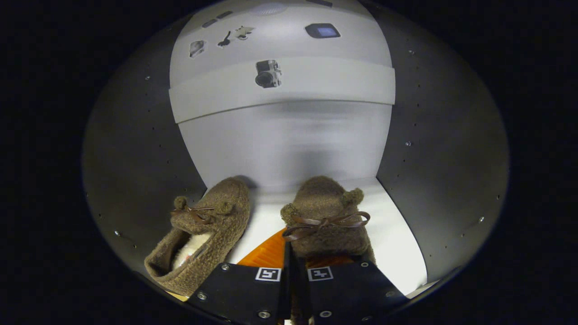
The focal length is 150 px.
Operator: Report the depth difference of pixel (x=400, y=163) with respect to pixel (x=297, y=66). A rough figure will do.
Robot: Roughly 4cm.
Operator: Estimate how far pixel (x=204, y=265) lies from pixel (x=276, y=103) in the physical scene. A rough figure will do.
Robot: Roughly 23cm.
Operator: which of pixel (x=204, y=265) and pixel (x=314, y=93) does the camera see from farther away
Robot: Pixel (x=314, y=93).
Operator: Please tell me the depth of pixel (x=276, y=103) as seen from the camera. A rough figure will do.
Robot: Roughly 18cm.
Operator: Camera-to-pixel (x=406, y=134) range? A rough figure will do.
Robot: Roughly 16cm.
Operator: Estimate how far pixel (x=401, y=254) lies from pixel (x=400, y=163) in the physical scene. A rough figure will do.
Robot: Roughly 15cm.
